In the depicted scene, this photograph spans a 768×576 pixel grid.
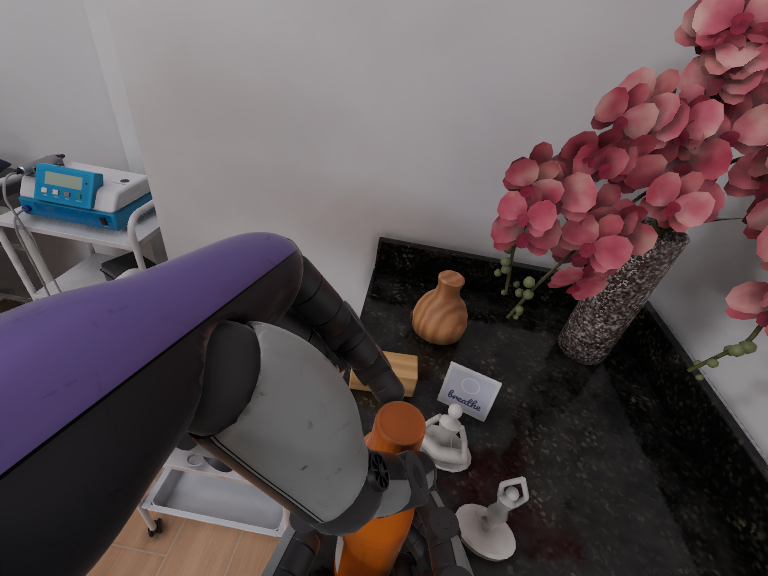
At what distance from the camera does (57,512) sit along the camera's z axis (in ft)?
0.232

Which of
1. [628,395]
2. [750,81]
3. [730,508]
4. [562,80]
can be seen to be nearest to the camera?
[750,81]

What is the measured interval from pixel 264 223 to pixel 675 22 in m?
0.812

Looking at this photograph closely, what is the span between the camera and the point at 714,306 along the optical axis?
612 millimetres

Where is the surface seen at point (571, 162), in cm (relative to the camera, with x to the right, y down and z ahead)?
(22.5, -15.1, 44.4)

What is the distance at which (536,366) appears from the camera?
695 millimetres

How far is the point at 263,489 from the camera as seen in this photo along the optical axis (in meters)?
0.137

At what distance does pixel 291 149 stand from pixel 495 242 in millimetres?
469

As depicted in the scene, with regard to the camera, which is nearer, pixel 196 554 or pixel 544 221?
pixel 544 221

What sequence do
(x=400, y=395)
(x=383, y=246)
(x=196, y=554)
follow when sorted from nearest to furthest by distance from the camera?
1. (x=400, y=395)
2. (x=383, y=246)
3. (x=196, y=554)

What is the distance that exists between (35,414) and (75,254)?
209.5 cm

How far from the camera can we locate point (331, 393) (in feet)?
0.451

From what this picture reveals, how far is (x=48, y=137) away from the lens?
1.358m

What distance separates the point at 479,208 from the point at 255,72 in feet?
1.624

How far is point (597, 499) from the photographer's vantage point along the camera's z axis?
50.8 cm

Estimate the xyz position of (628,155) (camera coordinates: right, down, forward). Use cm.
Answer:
(28.2, -15.3, 42.6)

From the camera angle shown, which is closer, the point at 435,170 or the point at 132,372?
the point at 132,372

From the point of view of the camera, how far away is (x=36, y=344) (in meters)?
0.079

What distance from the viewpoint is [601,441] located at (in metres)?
0.583

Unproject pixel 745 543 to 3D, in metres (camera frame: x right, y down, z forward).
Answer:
(0.467, 0.330, 0.477)

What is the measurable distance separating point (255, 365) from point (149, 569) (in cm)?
148.9

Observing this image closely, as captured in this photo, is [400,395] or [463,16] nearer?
[400,395]

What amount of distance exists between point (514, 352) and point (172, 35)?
85.0 centimetres
